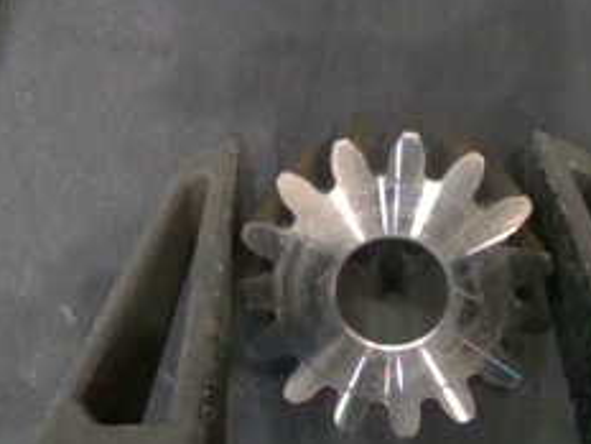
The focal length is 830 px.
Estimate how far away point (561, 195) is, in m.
0.104
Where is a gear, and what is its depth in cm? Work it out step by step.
Position in the image: (388, 289)
Endpoints: (373, 402), (392, 145)
Apparent span = sqrt((392 - 373)^2 + (402 - 145)^2) = 258 px
Real span: about 3.5 cm
Depth = focal length * real span / apparent span = 830 * 3.5 / 258 = 11.3 cm
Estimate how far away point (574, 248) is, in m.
0.097
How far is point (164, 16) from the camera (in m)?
0.127
